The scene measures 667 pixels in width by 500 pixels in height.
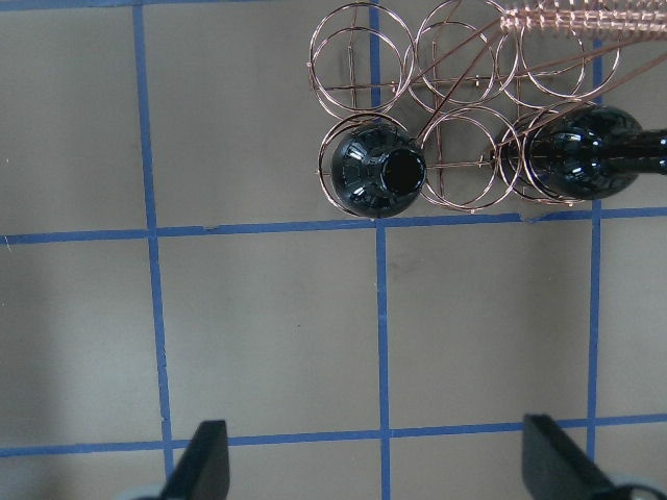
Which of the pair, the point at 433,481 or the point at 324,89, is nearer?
the point at 324,89

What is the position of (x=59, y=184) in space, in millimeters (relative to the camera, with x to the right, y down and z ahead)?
(-295, -66, 506)

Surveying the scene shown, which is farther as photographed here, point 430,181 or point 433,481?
point 433,481

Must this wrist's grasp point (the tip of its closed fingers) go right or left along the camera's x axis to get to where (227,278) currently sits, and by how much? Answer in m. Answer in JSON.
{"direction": "left", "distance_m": 0.132}

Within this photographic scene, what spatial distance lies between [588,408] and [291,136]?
0.455 meters

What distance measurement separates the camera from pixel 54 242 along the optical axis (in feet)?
1.682

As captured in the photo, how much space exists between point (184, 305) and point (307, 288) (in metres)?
0.135

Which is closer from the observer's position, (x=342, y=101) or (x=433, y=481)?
(x=342, y=101)

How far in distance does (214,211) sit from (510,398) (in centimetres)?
39.1

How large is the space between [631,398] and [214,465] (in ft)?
1.882

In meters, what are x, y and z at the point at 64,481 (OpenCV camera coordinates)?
(-0.312, 0.266, 0.541)

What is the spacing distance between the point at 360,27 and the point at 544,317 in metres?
0.368

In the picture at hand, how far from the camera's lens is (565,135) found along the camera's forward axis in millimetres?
367

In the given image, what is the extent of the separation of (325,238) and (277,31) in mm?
220

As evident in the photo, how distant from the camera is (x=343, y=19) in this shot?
50.0 cm

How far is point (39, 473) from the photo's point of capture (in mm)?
539

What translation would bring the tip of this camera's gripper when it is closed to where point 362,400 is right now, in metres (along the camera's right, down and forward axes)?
(0.014, 0.113, 0.382)

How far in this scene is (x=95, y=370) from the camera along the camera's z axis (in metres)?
0.529

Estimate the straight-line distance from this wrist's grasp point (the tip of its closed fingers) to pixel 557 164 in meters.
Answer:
0.292

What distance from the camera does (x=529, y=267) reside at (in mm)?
532

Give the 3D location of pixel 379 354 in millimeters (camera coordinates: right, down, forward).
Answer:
(45, 120, 537)

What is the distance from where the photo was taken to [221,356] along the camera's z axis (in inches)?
20.93

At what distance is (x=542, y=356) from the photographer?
543 millimetres

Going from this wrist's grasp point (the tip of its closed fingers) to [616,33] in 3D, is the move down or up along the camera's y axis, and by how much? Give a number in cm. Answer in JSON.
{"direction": "up", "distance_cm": 15.2}

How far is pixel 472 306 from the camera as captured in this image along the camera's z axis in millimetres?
535
